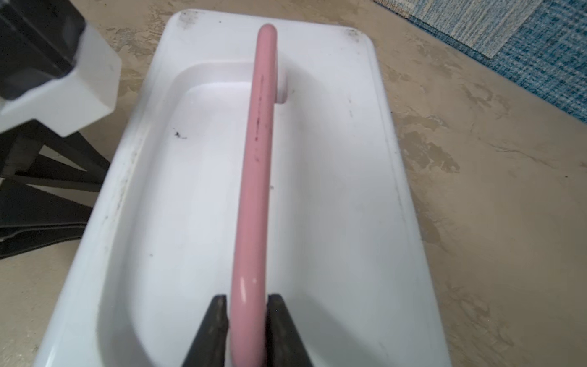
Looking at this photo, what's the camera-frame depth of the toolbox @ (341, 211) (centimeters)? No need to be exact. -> 13 centimeters
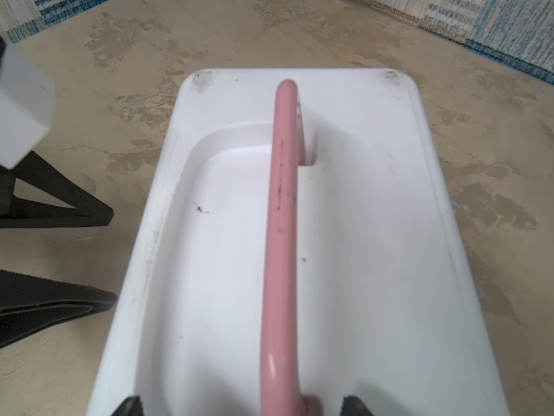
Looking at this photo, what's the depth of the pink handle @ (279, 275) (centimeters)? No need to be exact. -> 9 centimeters
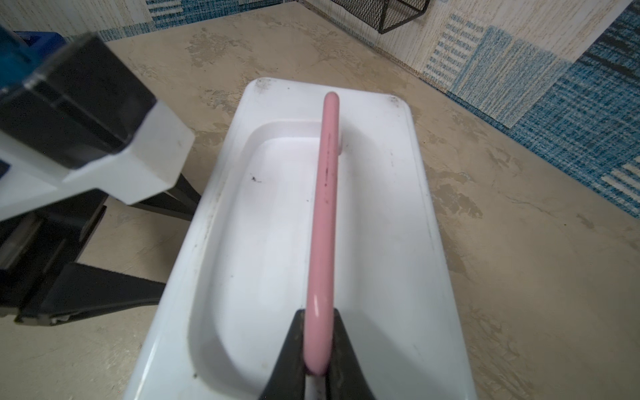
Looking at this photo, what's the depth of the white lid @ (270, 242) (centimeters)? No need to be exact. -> 12 centimeters
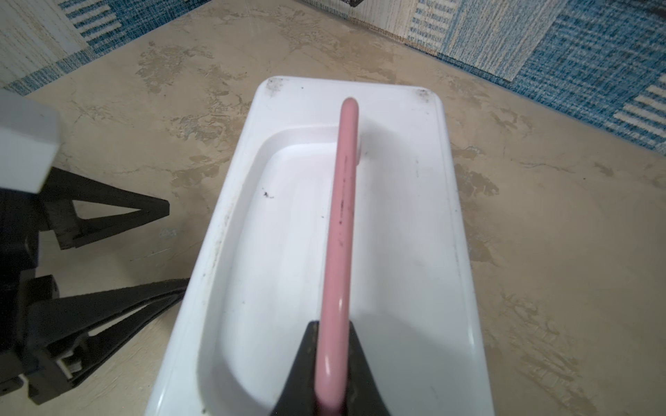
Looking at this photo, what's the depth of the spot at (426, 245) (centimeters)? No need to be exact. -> 12 centimeters
